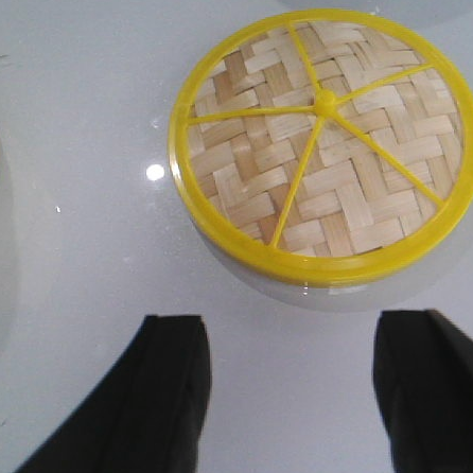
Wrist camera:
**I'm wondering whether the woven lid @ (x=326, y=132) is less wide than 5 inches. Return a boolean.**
false

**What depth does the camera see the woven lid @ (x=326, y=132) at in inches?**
~13.5 inches

